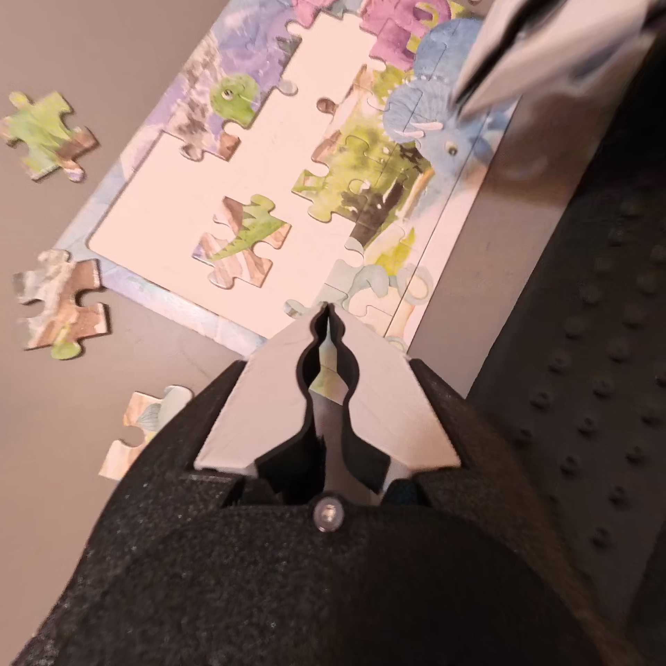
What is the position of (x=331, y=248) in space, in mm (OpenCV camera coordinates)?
(-1, -54, 177)

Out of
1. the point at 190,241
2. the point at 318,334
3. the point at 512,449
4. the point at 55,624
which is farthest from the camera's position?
the point at 190,241

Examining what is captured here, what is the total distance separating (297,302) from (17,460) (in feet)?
0.565

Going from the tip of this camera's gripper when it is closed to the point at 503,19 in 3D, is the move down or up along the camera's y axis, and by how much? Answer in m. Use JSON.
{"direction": "up", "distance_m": 0.121}

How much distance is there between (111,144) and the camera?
181mm

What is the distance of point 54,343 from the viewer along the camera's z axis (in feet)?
0.524

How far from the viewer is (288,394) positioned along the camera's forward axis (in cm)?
8.2

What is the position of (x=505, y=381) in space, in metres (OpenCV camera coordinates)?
(0.095, 0.027, 0.154)

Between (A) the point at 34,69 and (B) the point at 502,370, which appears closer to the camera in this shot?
(B) the point at 502,370

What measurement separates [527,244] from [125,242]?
10.03 inches

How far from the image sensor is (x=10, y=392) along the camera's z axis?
0.509 feet

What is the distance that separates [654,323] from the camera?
5.94 inches

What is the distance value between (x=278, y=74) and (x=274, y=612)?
10.65 inches

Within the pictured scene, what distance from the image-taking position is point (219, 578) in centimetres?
4.4

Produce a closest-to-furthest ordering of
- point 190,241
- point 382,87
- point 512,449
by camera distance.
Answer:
point 512,449
point 190,241
point 382,87

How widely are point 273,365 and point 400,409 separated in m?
0.043

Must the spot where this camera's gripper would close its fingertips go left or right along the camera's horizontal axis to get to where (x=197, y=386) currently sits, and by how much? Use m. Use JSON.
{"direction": "left", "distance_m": 0.077}

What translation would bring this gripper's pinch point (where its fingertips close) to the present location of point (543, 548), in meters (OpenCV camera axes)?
(0.038, 0.053, -0.102)

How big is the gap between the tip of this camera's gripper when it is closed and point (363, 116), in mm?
141

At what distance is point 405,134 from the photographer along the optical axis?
0.628ft

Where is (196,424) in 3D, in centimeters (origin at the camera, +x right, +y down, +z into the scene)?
(-3.6, 2.4, 7.3)

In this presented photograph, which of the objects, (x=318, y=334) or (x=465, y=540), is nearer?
(x=465, y=540)

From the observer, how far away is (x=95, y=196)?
0.574 feet

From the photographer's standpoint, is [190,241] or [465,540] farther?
[190,241]

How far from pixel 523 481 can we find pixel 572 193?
21.8 cm

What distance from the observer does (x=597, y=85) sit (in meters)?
0.205

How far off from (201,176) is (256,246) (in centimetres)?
6.0
